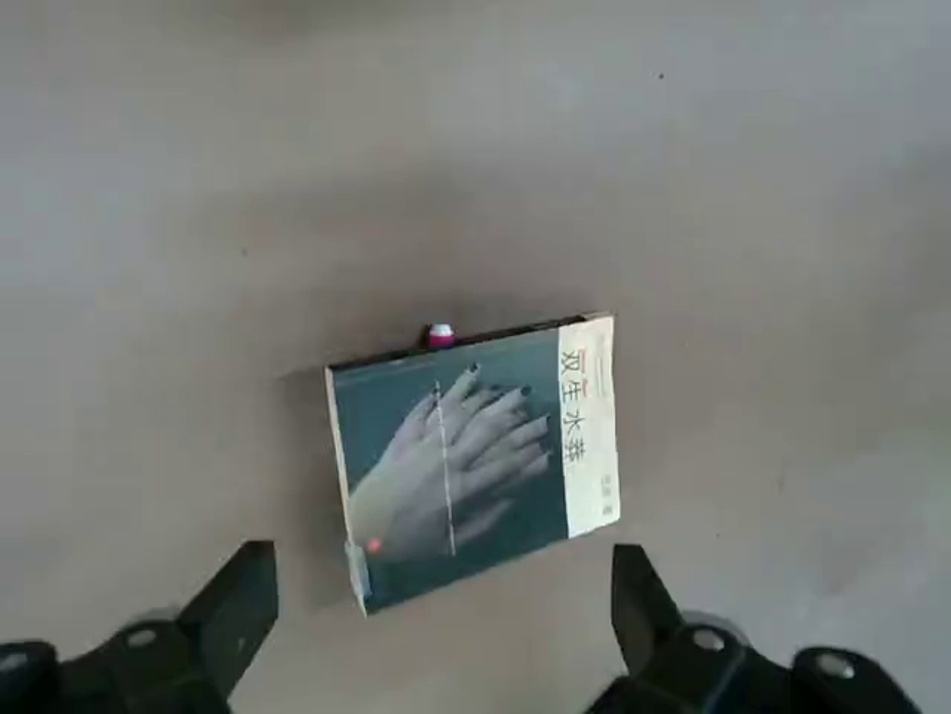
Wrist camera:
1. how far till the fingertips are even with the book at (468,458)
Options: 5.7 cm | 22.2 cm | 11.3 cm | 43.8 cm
22.2 cm
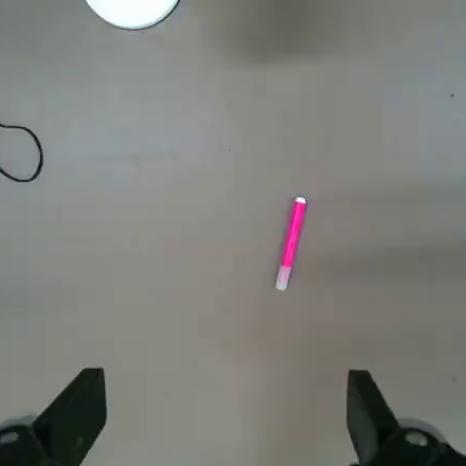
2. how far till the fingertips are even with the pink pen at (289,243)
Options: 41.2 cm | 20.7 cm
41.2 cm
